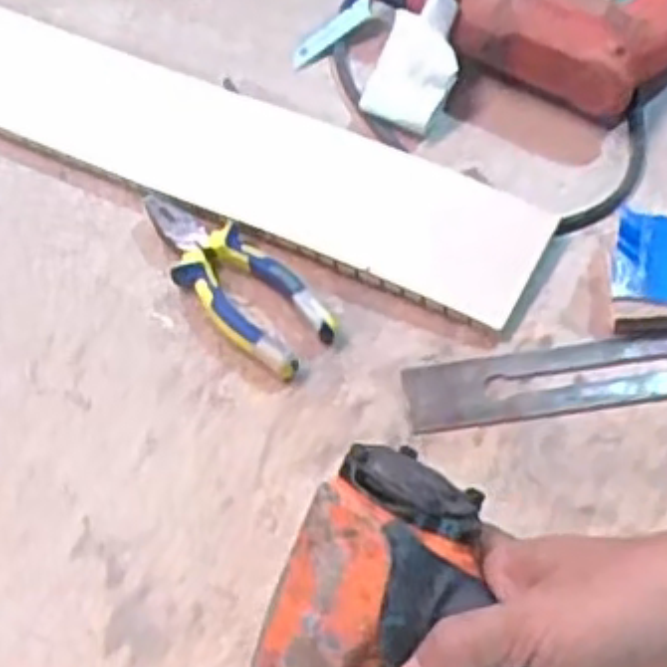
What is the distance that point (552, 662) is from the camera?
375 millimetres

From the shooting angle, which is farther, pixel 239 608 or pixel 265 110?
pixel 265 110

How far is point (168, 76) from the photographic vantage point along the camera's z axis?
783mm

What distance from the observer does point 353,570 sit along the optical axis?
16.60 inches

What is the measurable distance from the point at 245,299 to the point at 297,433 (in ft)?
0.341

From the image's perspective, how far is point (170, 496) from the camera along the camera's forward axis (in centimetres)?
64.6

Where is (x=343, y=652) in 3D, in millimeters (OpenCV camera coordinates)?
(4, 121, 422)

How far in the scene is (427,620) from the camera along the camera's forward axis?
0.408 metres

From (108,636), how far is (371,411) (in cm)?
19.1

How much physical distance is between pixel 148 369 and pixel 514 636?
36.2 centimetres

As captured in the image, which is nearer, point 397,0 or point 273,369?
point 273,369

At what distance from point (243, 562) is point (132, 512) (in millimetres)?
73

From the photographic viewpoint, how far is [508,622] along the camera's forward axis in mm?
380

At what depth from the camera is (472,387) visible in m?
0.667

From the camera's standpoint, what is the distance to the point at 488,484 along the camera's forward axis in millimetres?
632

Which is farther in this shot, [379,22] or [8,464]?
[379,22]

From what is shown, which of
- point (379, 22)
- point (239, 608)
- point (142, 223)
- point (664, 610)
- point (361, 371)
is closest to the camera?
point (664, 610)

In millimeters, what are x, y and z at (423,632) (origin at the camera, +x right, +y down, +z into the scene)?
(33, 110, 408)

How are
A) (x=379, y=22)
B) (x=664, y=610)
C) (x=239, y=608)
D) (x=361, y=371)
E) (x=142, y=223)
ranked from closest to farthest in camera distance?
(x=664, y=610) < (x=239, y=608) < (x=361, y=371) < (x=142, y=223) < (x=379, y=22)

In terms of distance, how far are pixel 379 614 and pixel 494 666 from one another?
51mm

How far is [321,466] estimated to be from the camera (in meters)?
0.638

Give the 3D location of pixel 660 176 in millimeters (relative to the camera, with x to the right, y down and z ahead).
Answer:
(210, -100, 731)

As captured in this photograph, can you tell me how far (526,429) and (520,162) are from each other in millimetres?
200
